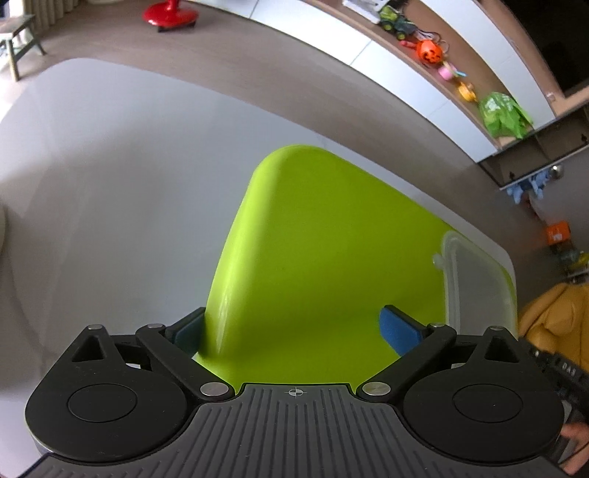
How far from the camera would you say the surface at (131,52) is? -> It's 0.710 m away.
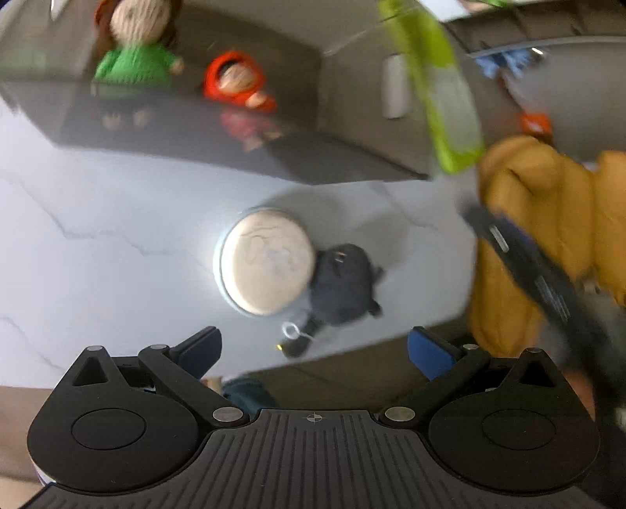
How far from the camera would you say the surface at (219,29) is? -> It's 0.225 m away.
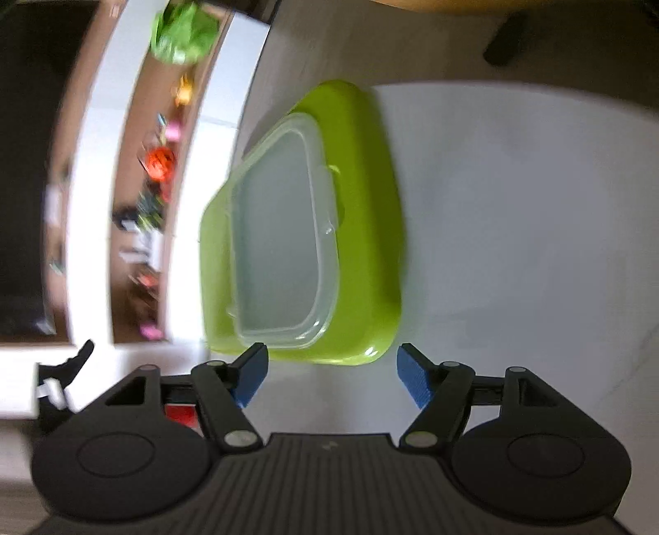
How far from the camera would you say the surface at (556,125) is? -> It's 0.128 m away.
